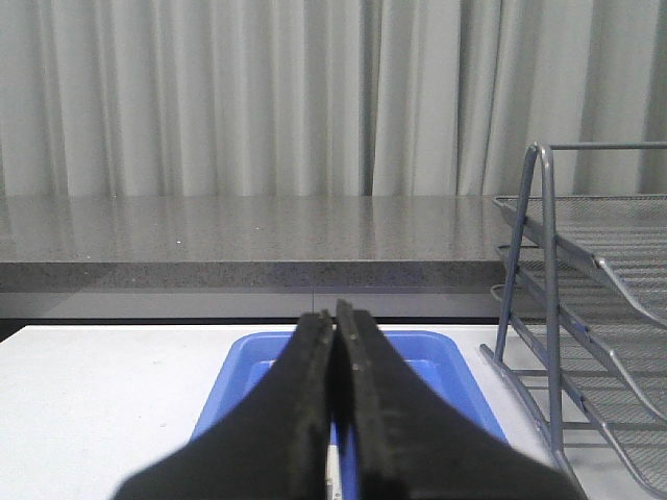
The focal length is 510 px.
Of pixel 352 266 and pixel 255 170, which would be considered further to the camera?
pixel 255 170

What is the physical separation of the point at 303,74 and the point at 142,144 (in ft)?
1.529

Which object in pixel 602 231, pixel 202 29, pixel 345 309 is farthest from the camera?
pixel 202 29

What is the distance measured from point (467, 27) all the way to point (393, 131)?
0.298m

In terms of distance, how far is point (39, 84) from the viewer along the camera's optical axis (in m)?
1.279

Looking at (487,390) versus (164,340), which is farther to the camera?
(164,340)

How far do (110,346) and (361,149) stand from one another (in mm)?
796

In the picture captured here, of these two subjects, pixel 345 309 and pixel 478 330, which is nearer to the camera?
pixel 345 309

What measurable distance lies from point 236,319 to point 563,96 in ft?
3.192

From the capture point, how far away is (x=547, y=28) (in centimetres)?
123.4

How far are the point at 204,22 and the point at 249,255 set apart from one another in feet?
2.537

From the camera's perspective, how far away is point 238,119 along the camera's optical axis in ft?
4.267

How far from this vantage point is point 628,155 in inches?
50.77

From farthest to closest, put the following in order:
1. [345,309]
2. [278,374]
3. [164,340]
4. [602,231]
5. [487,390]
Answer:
[164,340], [602,231], [487,390], [345,309], [278,374]

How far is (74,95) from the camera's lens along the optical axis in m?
1.286

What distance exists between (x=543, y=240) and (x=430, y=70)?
2.885 ft

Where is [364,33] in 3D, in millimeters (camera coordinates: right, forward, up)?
(72, 1240, 466)

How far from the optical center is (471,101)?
4.149ft

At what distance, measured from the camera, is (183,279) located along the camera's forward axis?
2.415 feet

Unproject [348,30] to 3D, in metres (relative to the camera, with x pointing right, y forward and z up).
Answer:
(0.034, 1.229, 0.470)

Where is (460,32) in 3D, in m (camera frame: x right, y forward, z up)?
(0.300, 1.225, 0.463)

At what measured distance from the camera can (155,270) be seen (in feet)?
2.402

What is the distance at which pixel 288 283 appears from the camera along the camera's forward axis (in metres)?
0.738
